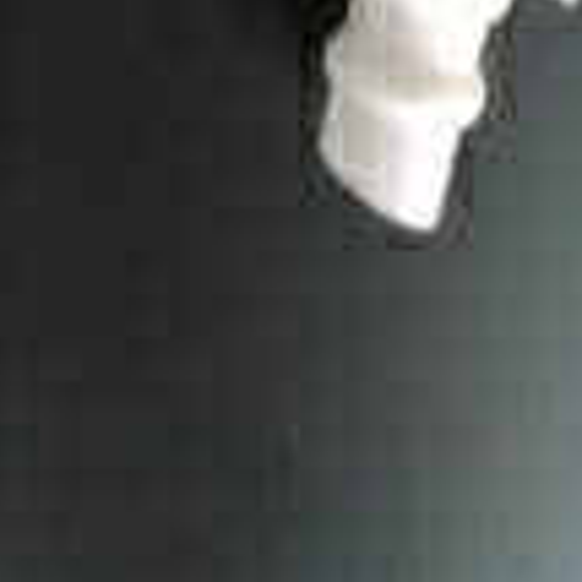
- Need depth of the point at x=24, y=508 from the camera. (in cm)
- 16.1 cm
- Depth reading at the point at x=62, y=220 in cm?
- 15.0 cm
- how far is it the point at x=339, y=378 to the point at x=62, y=220
(in cm)
- 5.5 cm
- Kindly provide the distance between the point at x=291, y=176 and the point at x=165, y=19. (in cm)
- 2.8 cm
- What depth does the camera see the point at x=454, y=399 at in cm?
- 17.1 cm
- Please tell me the depth of the point at x=339, y=378 as seen from the camera. (in cm)
- 16.6 cm
- What's the z-distance of the point at x=530, y=242 from the camera in cm?
- 16.7 cm
- I'd like to know the distance between the point at x=530, y=242 and the point at x=454, y=399. (in cm)
- 2.2 cm
